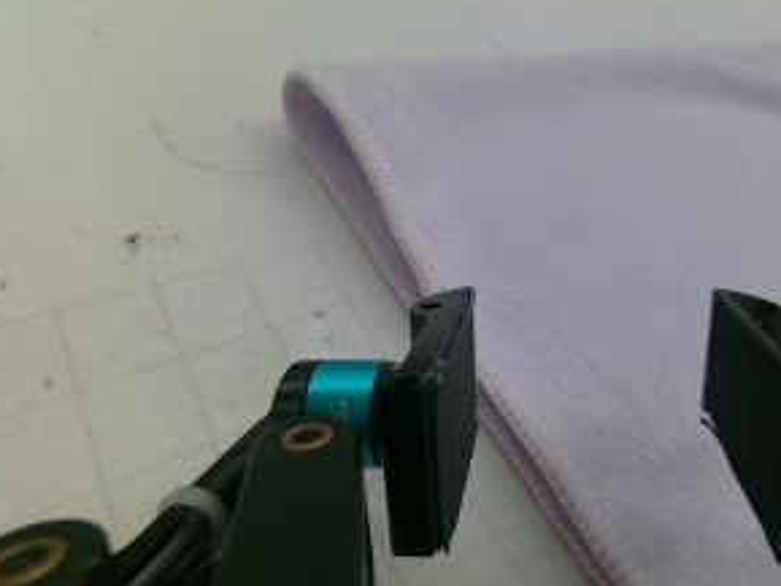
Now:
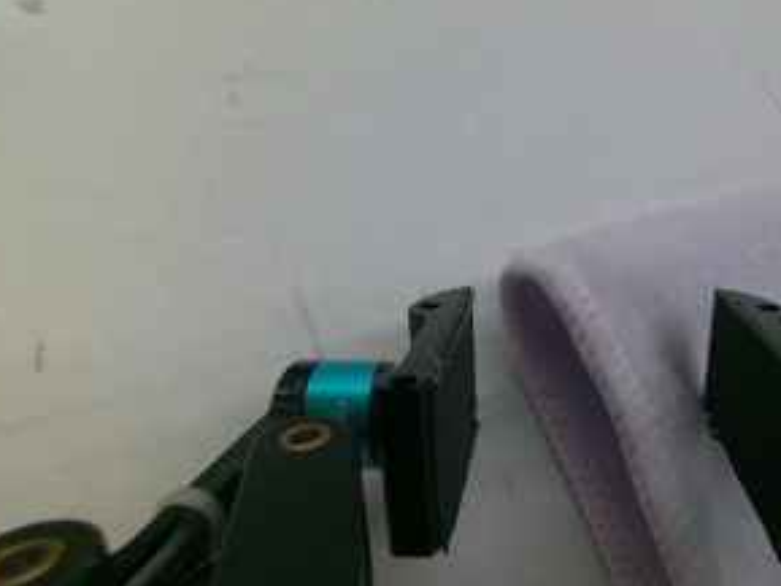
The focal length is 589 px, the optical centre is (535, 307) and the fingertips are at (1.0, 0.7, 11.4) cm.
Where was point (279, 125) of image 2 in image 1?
[134, 48]
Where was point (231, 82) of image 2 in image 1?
[95, 25]
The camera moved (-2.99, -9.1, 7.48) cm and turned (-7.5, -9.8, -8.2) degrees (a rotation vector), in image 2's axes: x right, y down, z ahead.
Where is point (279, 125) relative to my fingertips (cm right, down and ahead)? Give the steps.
Same point in image 1: (134, 48)
Lens distortion: small
Without the rotation = (134, 48) rotated by (7.5, 9.8, 8.2) degrees = (289, -69)
Shift in y = -69 − 125 = -194 px
Pixels from centre = -69 − 307 = -376 px
Depth = (focal length × move down − pixels from centre × move ahead) ÷ shift = (589 × (-9.1) − (-376) × 7.48) ÷ (-194) = (-5359.9 − (-2812.48)) ÷ (-194) = -2547.42 ÷ (-194) = 13.1 cm
Right of the camera = (x − centre x) × depth ÷ focal length = (279 − 535) × 13.1 ÷ 589 = -5.7 cm
Down from the camera = (y − centre y) × depth ÷ focal length = (125 − 307) × 13.1 ÷ 589 = -4.0 cm
From the fingertips = (right, down, depth) − fingertips = (-5.7, -4.0, 13.1) − (1.0, 0.7, 11.4) = (-6.7, -4.7, 1.7) cm
If I closed now, would that point be between the fingertips? no
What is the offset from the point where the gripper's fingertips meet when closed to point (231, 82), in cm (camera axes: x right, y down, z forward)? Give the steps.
Same point in image 1: (95, 25)
Lens distortion: small
Without the rotation = (95, 25) rotated by (7.5, 9.8, 8.2) degrees = (256, -95)
Shift in y = -95 − 82 = -177 px
Pixels from centre = -95 − 307 = -402 px
Depth = (focal length × move down − pixels from centre × move ahead) ÷ shift = (589 × (-9.1) − (-402) × 7.48) ÷ (-177) = (-5359.9 − (-3006.96)) ÷ (-177) = -2352.94 ÷ (-177) = 13.3 cm
Right of the camera ≈ -7.0 cm
Down from the camera ≈ -5.2 cm
From the fingertips = (right, down, depth) − fingertips = (-7.0, -5.2, 13.3) − (1.0, 0.7, 11.4) = (-8.0, -5.9, 1.9) cm
If I closed now, would that point be between the fingertips? no
